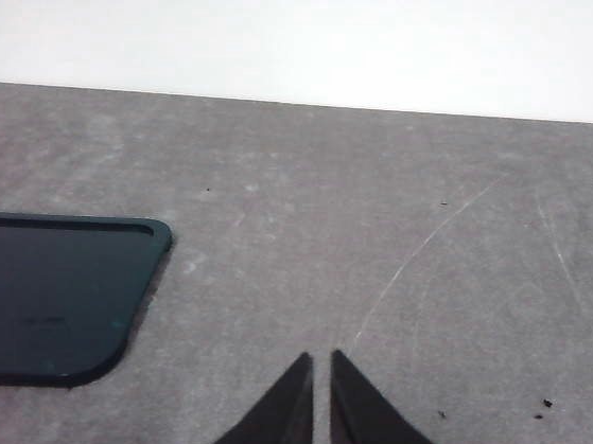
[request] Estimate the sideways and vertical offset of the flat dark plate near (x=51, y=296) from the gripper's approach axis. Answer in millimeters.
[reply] Move the gripper 171 millimeters to the left and 64 millimeters down.
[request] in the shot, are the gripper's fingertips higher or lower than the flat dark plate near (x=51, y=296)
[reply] The gripper's fingertips are lower in the shot.
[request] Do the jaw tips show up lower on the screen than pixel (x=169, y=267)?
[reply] Yes.
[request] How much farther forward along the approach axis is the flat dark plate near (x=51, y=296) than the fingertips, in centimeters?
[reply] Close to 17.1 centimeters.
